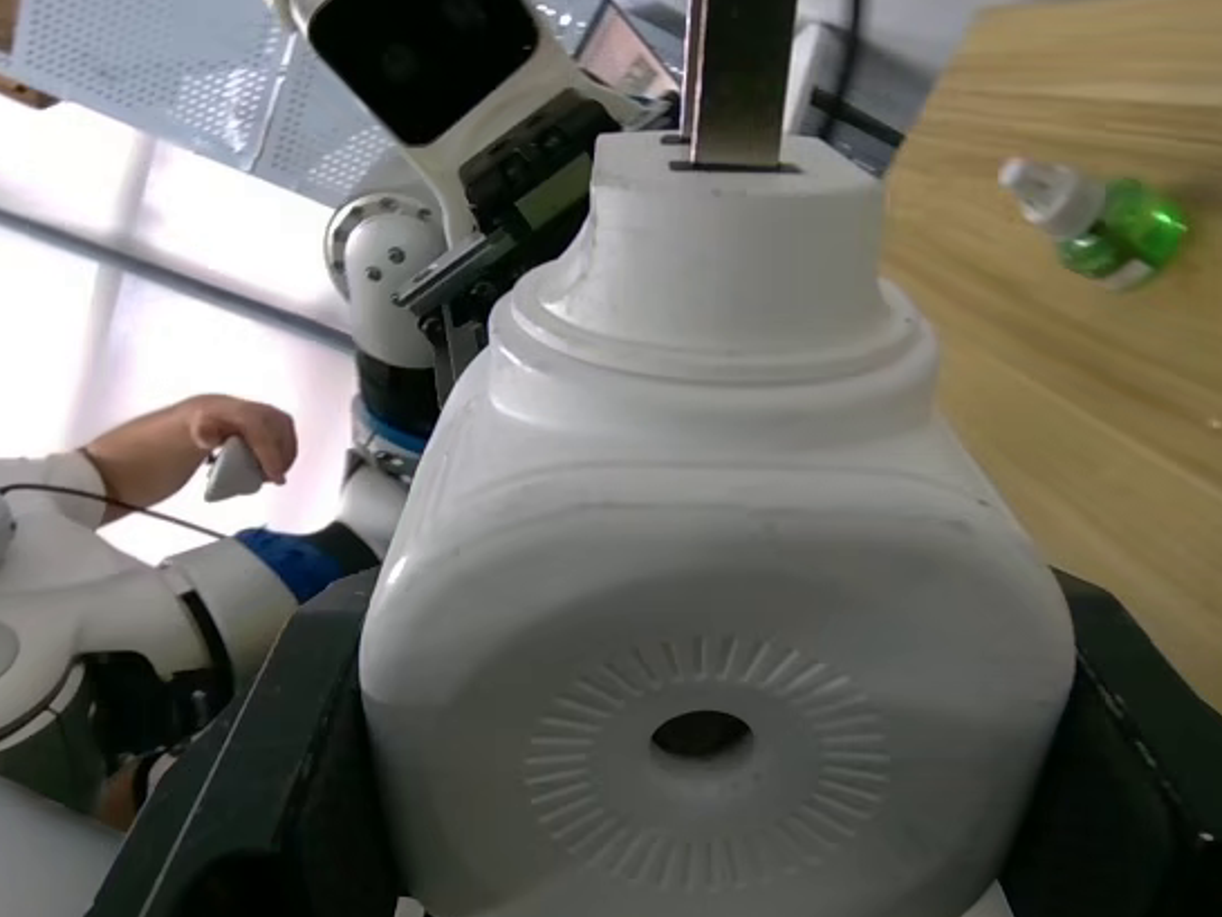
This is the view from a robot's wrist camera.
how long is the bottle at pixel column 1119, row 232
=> 0.084 meters
